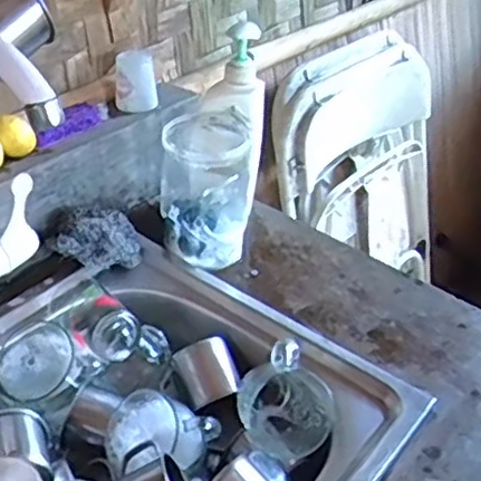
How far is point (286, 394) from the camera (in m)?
0.65
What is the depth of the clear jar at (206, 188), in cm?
84.3
